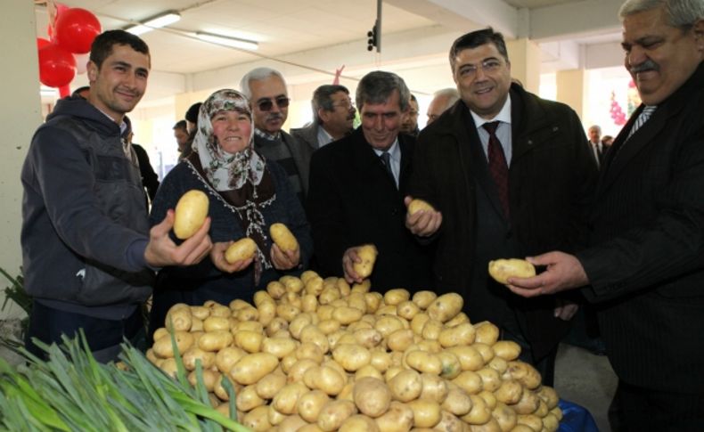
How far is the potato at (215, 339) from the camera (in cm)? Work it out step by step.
Edge pixels: (197, 343), (232, 338)
True span ≈ 9.3 cm
Span in the image = sqrt((232 - 197)^2 + (343 - 338)^2) = 35 px
Focal length ≈ 530 px
Depth = focal length * true span / span in the image = 530 * 9.3 / 35 = 140.8 cm
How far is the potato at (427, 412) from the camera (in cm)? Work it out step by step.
Edge pixels: (409, 407), (441, 407)
True span ≈ 6.5 cm
Span in the image = 441 - 409 = 32 px
Depth = focal length * true span / span in the image = 530 * 6.5 / 32 = 107.7 cm
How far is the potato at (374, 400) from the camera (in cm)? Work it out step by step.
Edge pixels: (372, 376), (372, 417)
True span ≈ 8.4 cm
Span in the image = 417 - 376 = 41 px
Depth = focal length * true span / span in the image = 530 * 8.4 / 41 = 108.6 cm
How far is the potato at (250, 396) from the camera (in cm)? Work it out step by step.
Edge pixels: (238, 409), (263, 399)
True span ≈ 6.4 cm
Span in the image = sqrt((263 - 238)^2 + (409 - 399)^2) = 27 px
Depth = focal length * true span / span in the image = 530 * 6.4 / 27 = 125.6 cm
